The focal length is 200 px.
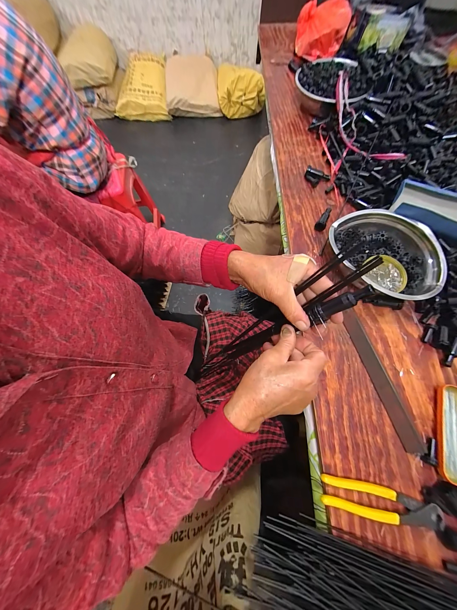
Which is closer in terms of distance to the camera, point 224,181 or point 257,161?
point 257,161

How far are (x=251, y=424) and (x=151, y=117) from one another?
2.811m

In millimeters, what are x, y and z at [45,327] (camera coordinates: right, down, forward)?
(-141, 18, 158)

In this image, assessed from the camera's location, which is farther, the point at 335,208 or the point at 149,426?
the point at 335,208

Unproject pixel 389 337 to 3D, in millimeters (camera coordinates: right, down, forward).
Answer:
(316, 64, 401)

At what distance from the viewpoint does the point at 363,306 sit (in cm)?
42.3

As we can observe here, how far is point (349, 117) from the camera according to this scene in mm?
588

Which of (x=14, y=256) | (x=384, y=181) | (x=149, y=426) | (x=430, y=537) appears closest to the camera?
(x=14, y=256)

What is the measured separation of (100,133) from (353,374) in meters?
1.340

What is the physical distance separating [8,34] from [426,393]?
1.300 metres

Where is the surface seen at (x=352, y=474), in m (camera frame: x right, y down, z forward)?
(0.195, 0.267, 0.321)

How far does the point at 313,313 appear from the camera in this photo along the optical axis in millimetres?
259

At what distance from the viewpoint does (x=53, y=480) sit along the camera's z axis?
0.143m

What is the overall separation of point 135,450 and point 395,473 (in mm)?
392

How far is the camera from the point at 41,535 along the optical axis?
131 mm

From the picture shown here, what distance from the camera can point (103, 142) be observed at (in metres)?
0.932

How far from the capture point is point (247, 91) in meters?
1.983

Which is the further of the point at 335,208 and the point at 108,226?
the point at 335,208

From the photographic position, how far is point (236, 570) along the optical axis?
15.14 inches

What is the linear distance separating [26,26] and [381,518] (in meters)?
1.381

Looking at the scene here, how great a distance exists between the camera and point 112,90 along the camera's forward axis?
192.0 centimetres

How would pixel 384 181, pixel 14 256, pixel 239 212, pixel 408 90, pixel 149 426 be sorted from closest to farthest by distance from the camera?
pixel 14 256, pixel 149 426, pixel 384 181, pixel 408 90, pixel 239 212

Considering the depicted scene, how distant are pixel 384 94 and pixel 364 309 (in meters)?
0.669
